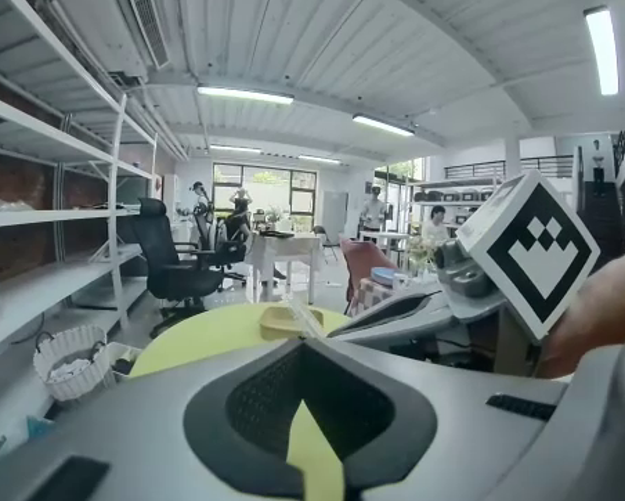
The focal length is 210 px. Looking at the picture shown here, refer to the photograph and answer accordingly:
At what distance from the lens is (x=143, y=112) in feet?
7.174

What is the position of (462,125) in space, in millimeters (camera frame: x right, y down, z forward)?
(2926, -2363, 3182)

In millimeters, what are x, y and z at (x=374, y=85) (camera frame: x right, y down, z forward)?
(923, -2375, 2478)

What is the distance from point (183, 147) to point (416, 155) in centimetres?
607.6

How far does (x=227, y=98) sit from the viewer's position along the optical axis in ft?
9.534

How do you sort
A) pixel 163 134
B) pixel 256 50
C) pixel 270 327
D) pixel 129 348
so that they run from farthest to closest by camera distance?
pixel 163 134 → pixel 256 50 → pixel 129 348 → pixel 270 327

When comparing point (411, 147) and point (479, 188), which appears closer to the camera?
point (479, 188)

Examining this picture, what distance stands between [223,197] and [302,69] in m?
3.613

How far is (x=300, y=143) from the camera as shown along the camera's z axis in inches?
183.55

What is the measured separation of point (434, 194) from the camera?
159.92 inches

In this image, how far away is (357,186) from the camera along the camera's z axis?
526.1 cm

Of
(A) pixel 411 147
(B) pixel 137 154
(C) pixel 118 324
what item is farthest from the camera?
(A) pixel 411 147

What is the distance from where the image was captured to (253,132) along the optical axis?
4256 millimetres

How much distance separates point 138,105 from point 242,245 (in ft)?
8.327

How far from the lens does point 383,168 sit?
5.240 m

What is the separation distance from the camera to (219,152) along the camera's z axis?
472.8 cm

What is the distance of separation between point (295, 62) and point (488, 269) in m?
3.128

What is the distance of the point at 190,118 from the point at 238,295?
12.308ft

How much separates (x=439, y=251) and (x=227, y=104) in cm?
425.5

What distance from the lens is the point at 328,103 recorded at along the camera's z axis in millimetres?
2833

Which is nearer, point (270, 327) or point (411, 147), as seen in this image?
point (270, 327)

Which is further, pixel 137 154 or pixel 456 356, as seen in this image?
pixel 137 154

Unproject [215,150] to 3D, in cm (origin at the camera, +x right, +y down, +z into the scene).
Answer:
(-248.9, -257.6, 469.7)
